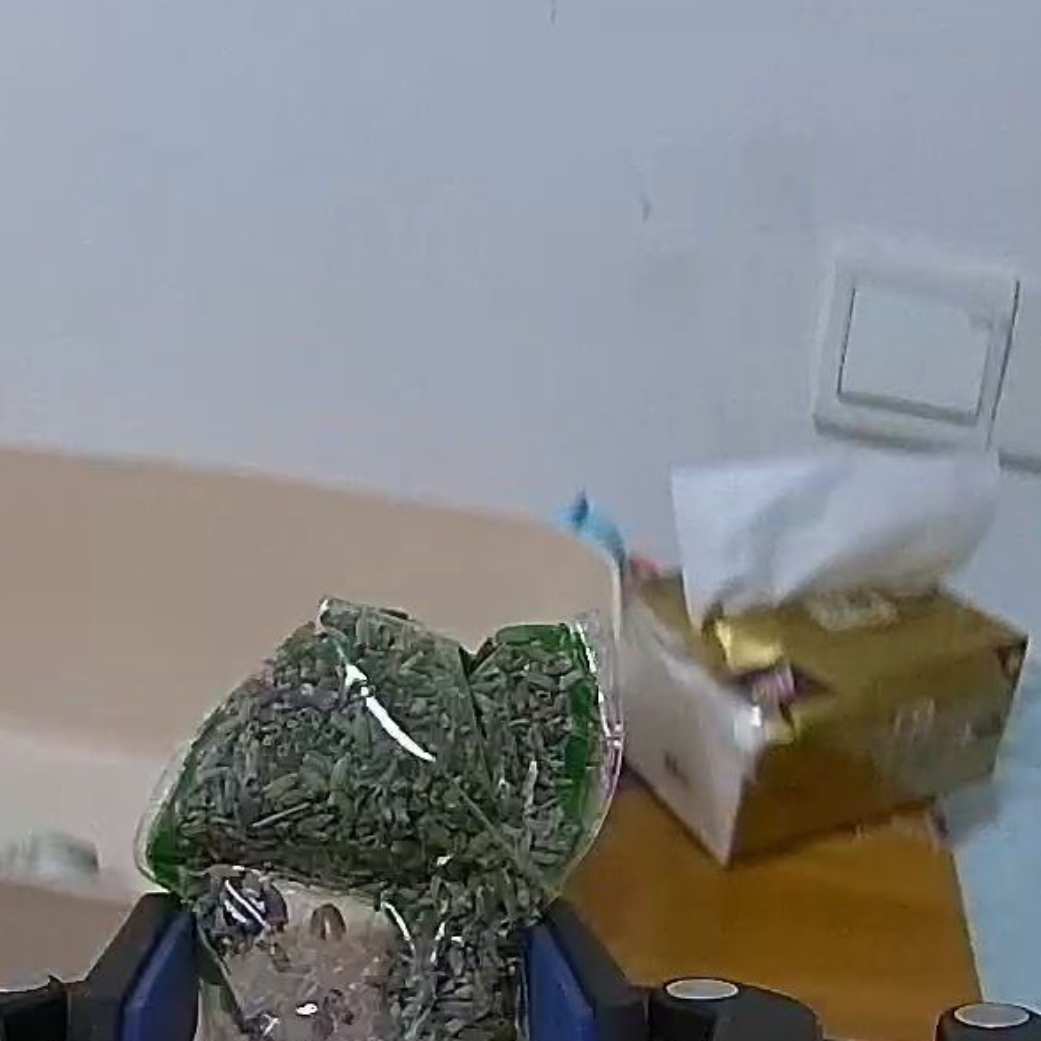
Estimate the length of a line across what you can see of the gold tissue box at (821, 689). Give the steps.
Real span ≈ 8.3 cm
Opposite edges: (814, 835), (826, 599)
Span in the image = √((826 - 814)² + (835 - 599)²) = 236 px
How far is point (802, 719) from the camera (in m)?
0.41
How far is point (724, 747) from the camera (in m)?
0.43
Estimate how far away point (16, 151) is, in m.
0.62
